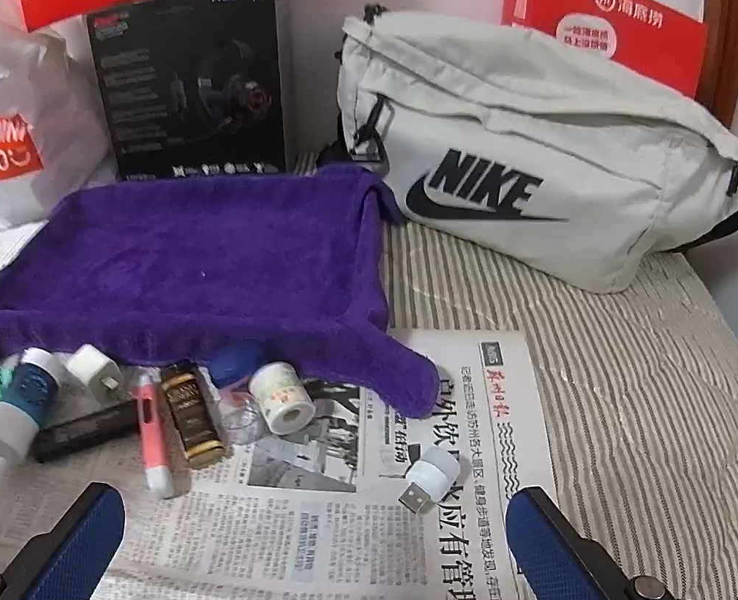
The actual distance between the black bar at pixel <86, 432> and the pink pen at pixel <153, 438> is close to 50 mm.
The camera sees the white tape roll at pixel <280, 399> at a depth of 238 mm.
The estimated depth of the grey Nike bag at pixel <526, 153> from the camera is 333 mm.
Seen from the camera, of the purple towel-covered tray at pixel <197, 270> and the white charger plug at pixel <94, 373> the further one is the purple towel-covered tray.
